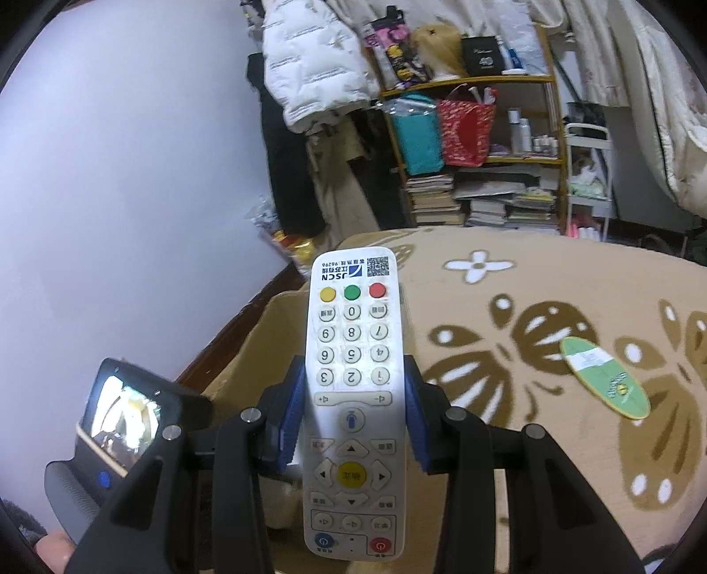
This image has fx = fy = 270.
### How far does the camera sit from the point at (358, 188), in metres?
I'd say 1.07 metres.

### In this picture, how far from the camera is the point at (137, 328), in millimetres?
791 millimetres or so.

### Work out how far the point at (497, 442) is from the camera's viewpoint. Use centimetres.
Maybe 7 centimetres.

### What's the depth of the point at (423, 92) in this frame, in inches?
Around 32 inches.

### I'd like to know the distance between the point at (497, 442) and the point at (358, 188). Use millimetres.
The distance is about 1112 millimetres.

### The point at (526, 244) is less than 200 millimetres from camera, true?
no

